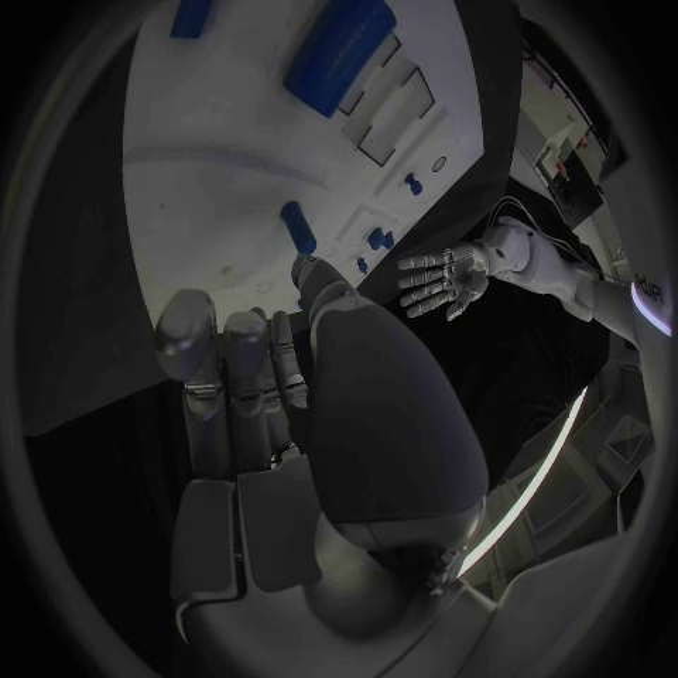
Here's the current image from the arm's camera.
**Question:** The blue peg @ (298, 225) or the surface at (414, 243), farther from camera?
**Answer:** surface at (414, 243)

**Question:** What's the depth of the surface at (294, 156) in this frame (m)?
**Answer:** 0.115

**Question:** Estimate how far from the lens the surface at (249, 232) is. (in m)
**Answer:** 0.138

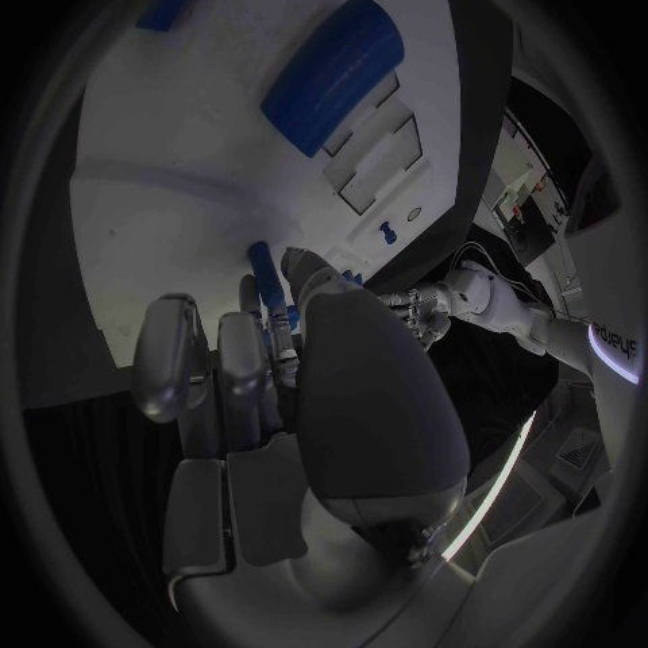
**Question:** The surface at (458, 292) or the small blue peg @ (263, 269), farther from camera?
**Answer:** surface at (458, 292)

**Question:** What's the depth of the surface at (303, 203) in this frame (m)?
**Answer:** 0.130

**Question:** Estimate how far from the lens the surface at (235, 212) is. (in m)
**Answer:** 0.094

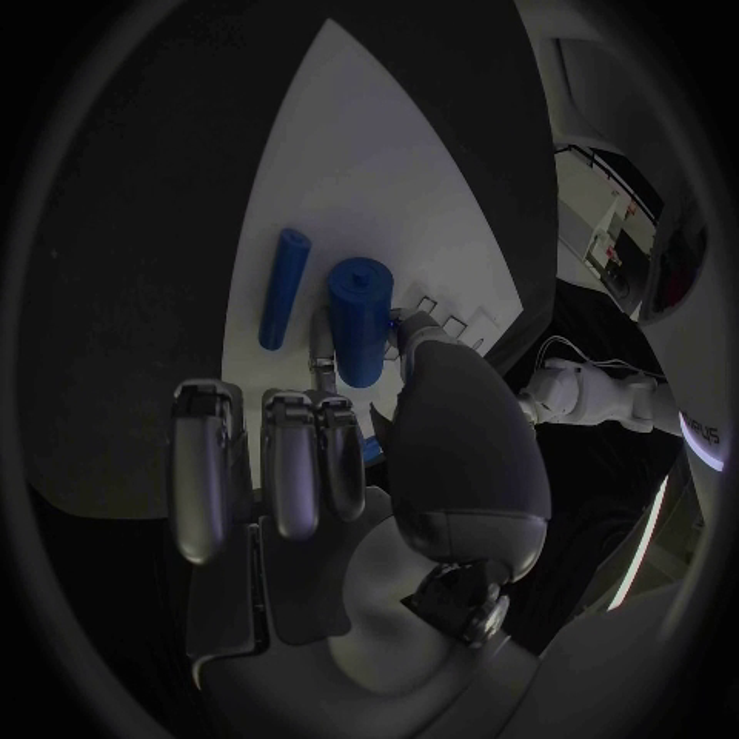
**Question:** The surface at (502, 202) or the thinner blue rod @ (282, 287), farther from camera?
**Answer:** surface at (502, 202)

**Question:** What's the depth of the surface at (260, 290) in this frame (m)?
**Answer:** 0.101

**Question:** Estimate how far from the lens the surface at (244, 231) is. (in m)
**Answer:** 0.078

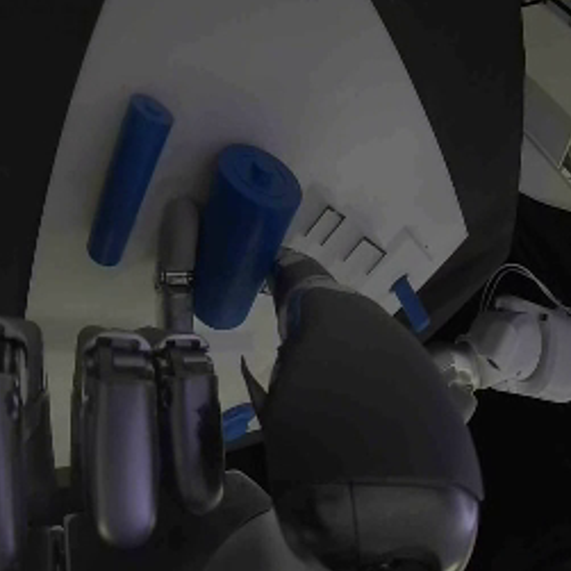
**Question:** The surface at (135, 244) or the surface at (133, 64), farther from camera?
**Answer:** surface at (135, 244)

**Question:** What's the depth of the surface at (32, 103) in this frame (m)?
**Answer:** 0.072

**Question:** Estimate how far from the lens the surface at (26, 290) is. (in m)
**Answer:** 0.112

